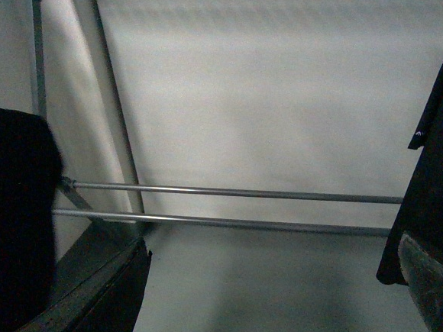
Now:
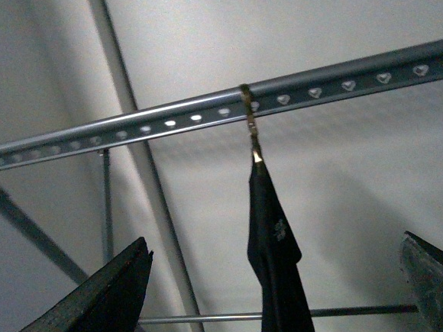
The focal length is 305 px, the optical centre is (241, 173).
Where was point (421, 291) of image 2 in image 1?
on the gripper
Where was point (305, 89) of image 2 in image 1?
out of view
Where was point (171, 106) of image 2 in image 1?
out of view
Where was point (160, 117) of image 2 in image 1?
out of view
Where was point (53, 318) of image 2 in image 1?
on the gripper
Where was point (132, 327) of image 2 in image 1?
on the gripper
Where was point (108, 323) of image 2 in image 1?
on the gripper
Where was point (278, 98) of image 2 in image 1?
out of view
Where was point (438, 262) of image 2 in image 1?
on the gripper
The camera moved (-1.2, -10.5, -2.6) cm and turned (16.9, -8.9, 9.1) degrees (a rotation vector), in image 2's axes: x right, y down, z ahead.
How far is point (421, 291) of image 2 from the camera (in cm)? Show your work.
In image 1: it moves with the camera, so can't triangulate
Estimated depth ≈ 9.2 cm
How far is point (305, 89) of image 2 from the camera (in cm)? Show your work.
In image 1: out of view, so can't triangulate
Estimated depth ≈ 51.1 cm
